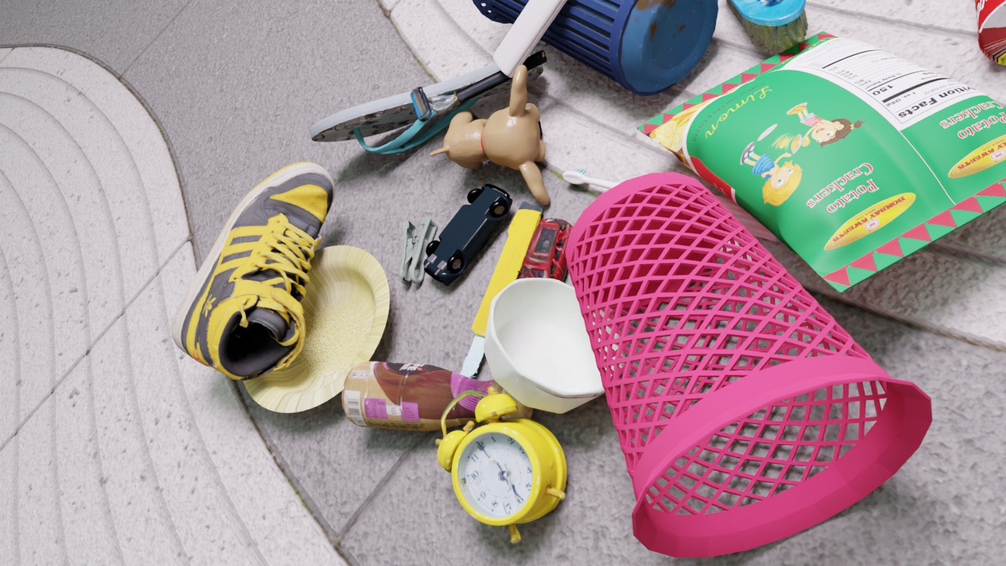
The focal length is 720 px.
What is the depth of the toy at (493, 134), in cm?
72.8
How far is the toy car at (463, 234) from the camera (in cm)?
72.0
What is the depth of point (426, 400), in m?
0.603
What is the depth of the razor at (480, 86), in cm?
73.7
